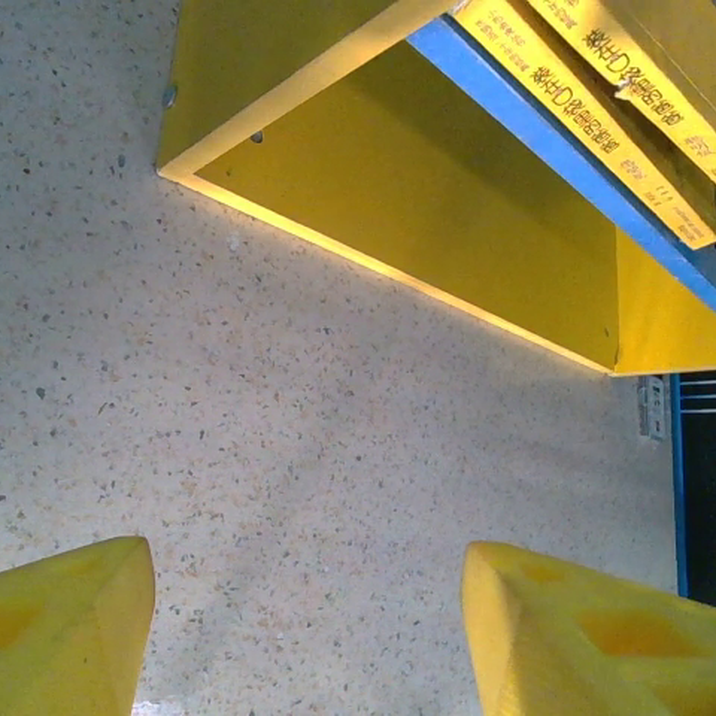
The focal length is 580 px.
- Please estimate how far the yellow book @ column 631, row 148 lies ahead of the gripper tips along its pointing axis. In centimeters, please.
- 16.2 cm.
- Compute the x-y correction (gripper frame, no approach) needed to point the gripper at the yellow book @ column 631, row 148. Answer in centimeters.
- Right: 12.1 cm, up: 4.5 cm.
